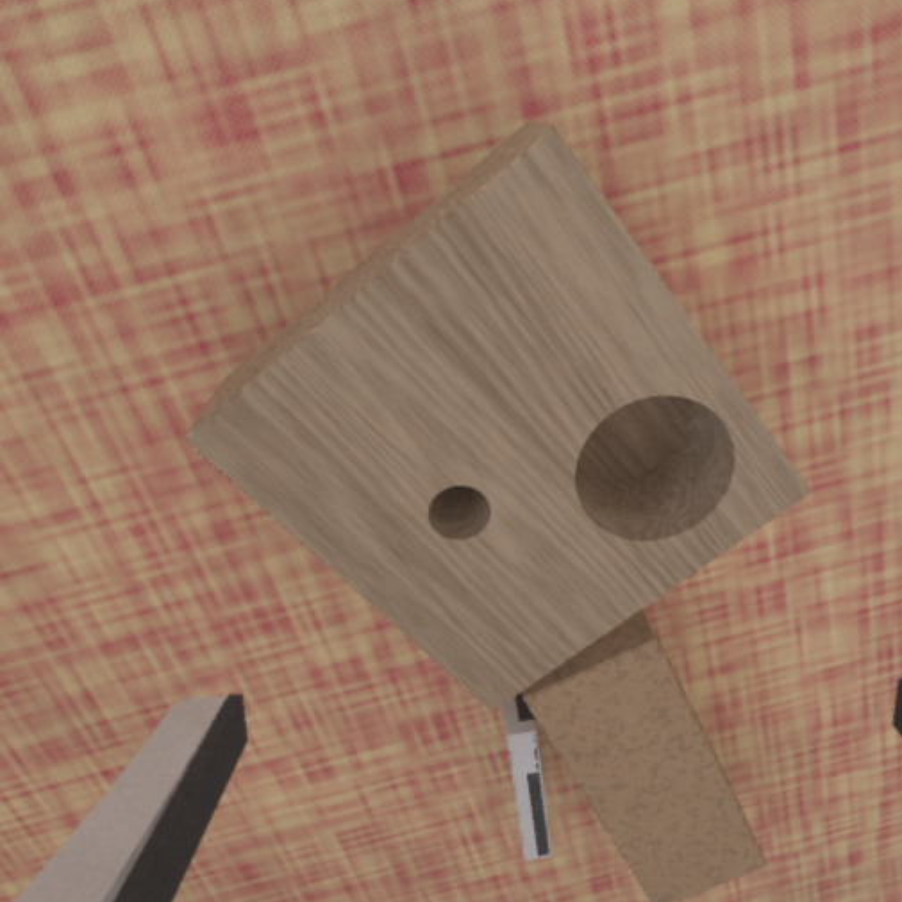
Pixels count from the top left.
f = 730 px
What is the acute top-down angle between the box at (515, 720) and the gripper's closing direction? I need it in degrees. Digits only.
84
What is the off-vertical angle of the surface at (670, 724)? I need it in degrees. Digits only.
90
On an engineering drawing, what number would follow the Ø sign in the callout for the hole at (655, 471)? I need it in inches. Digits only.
1.5
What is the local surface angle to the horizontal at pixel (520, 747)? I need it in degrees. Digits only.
2
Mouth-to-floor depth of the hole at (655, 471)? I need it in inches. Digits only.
1.2
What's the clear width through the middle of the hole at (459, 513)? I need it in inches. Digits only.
0.6
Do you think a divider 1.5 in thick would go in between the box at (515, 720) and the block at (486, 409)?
no
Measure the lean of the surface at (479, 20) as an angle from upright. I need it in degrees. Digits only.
90
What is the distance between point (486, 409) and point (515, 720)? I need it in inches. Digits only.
4.1
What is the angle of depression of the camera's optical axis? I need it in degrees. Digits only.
64
